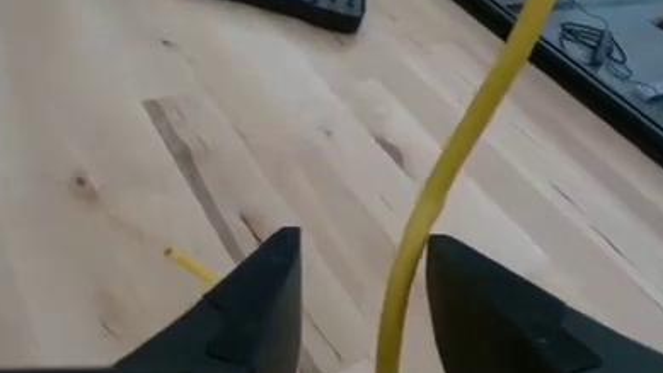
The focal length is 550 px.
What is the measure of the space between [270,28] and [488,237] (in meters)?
0.231

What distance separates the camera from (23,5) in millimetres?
363

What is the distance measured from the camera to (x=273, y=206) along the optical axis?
300 millimetres

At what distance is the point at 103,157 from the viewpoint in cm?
29.2

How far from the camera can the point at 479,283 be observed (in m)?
0.083

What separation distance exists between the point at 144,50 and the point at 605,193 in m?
0.337

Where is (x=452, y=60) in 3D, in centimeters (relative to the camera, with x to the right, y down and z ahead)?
(10.4, -10.9, 47.3)

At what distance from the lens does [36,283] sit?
0.764 feet

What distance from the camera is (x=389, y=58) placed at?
1.465 feet

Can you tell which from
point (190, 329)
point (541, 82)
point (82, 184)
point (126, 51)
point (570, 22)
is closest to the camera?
point (190, 329)

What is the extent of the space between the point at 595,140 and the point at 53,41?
0.407 metres

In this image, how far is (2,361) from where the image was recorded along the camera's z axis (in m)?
0.208

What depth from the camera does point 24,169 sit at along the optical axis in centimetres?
27.1

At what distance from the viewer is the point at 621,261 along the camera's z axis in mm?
349

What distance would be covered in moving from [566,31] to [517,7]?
0.252 meters

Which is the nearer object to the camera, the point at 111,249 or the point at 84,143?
the point at 111,249

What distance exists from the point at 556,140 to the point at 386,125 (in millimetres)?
144

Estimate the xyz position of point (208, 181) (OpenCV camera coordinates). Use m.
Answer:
(-0.067, -0.003, 0.300)

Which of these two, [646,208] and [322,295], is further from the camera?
[646,208]

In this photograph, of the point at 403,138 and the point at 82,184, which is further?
the point at 403,138

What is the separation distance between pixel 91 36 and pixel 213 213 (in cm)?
16.9

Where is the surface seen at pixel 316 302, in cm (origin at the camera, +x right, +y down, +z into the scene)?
(-0.7, 5.5, 26.6)

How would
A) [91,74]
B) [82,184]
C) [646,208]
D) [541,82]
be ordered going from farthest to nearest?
[541,82]
[646,208]
[91,74]
[82,184]
